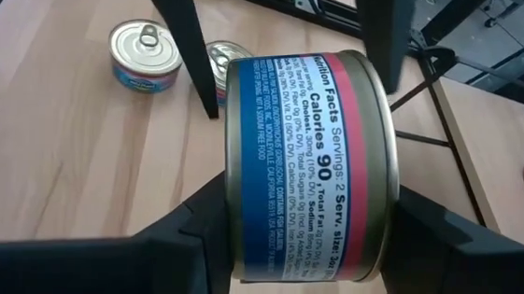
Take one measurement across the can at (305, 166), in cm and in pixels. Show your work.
Real span ≈ 4.5 cm
Edges: (226, 168), (396, 164)
Span in the image = √((396 − 226)² + (168 − 164)²) = 170 px
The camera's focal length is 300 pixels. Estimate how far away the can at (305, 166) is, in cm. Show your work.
Depth = focal length × real span ÷ span in the image = 300 × 4.5 ÷ 170 = 7.9 cm
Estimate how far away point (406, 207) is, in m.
0.075
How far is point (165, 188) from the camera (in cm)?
32.8
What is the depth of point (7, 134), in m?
0.291
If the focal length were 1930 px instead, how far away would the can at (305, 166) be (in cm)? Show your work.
Depth = focal length × real span ÷ span in the image = 1930 × 4.5 ÷ 170 = 51.1 cm
